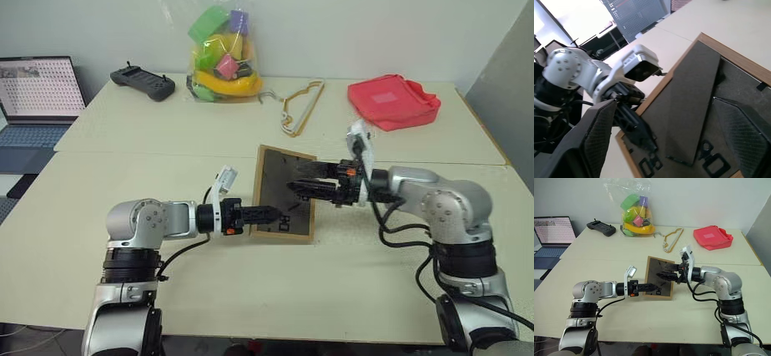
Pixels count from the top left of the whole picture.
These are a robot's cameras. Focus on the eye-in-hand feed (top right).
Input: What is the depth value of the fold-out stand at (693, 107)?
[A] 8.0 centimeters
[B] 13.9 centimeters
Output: B
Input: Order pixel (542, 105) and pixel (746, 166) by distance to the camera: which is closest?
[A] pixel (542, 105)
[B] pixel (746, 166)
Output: B
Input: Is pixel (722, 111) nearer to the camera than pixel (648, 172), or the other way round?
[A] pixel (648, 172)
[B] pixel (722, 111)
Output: B
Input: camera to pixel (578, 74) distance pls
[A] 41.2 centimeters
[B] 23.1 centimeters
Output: B
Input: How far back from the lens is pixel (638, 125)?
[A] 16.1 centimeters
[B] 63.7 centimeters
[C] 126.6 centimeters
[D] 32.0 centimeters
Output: A
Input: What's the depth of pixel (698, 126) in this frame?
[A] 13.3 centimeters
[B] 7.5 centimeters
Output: A
